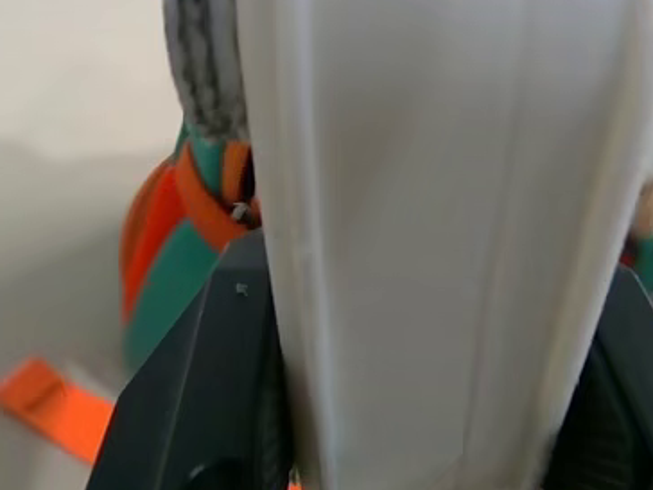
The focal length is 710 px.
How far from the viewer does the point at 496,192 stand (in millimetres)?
56

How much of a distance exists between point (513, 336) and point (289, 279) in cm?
2.0

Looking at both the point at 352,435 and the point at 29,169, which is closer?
the point at 352,435

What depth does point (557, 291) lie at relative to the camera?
5.9cm

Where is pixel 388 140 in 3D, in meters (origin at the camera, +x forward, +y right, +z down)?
(0.056, 0.005, -0.008)

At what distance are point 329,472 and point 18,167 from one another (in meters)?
0.338

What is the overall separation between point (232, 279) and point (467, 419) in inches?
1.08

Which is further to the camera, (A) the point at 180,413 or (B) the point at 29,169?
(B) the point at 29,169

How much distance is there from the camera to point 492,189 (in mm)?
56

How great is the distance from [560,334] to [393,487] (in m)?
0.025

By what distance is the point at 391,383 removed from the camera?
64mm

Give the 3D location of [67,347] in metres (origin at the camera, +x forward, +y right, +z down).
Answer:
(0.290, -0.104, 0.041)

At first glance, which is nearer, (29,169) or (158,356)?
(158,356)

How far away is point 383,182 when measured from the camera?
0.187ft

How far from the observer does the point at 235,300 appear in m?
0.071

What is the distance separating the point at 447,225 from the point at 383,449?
0.99 inches

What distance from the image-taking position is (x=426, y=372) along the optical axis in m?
0.063

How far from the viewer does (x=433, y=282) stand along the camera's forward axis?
59mm

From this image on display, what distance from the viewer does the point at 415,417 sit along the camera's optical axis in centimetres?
6.7

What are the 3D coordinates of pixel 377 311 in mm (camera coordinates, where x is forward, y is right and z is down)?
(60, 4, 6)
